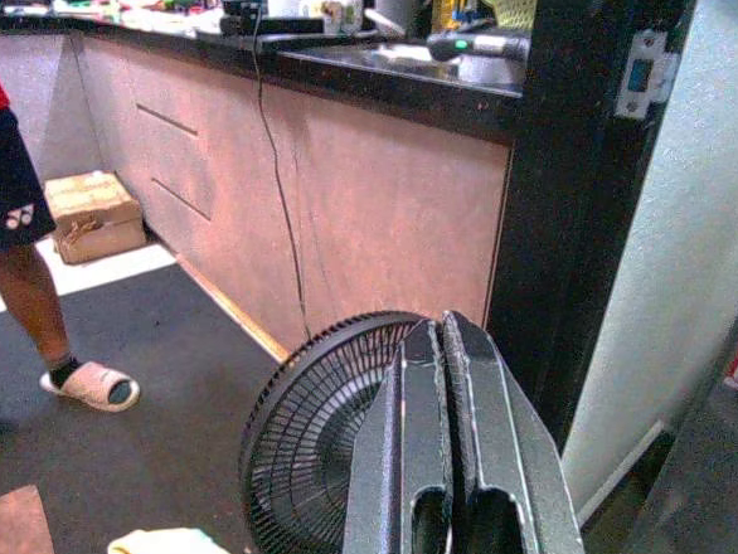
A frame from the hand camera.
- How far back from the lens is the point at <598, 299>? Use centimeters.
- Approximately 56.2 centimetres
- The point at <365, 220> from the point at <598, 299>, distance? Use centimeters.
- Approximately 45.7 centimetres
- For this image, determine the depth of the point at <44, 343>. Use centimeters.
- Approximately 119.8 centimetres
- Camera-to-point at <30, 229> range? Use centimeters.
- Approximately 102.8 centimetres
